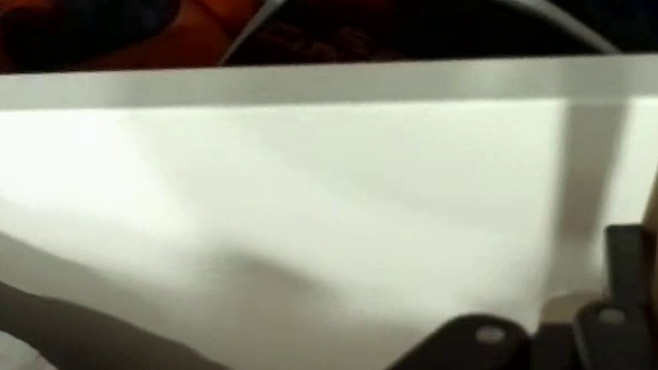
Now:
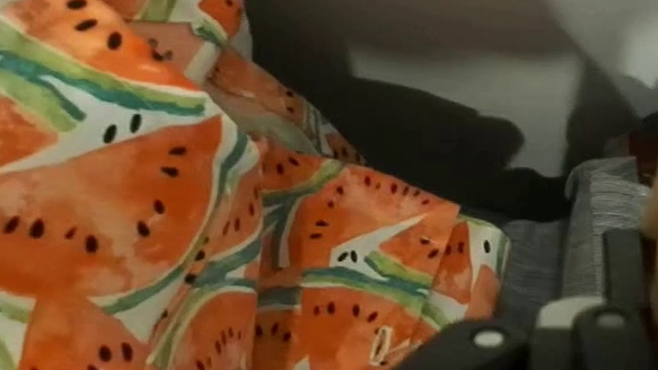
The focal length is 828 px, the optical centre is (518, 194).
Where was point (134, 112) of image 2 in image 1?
out of view
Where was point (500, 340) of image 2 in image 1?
on the gripper
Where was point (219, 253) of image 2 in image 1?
out of view
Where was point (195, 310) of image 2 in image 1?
out of view
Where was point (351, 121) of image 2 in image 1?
out of view
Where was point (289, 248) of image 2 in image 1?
out of view
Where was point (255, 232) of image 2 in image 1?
out of view
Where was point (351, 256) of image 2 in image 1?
out of view
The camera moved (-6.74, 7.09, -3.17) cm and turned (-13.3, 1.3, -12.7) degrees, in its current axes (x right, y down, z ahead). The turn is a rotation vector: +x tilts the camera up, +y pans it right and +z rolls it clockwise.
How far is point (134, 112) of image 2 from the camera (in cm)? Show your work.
Match in image 1: out of view, so can't triangulate
Depth by eye: about 28.8 cm
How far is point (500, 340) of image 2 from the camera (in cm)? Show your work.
Match in image 1: it moves with the camera, so can't triangulate
Depth by eye: about 12.2 cm
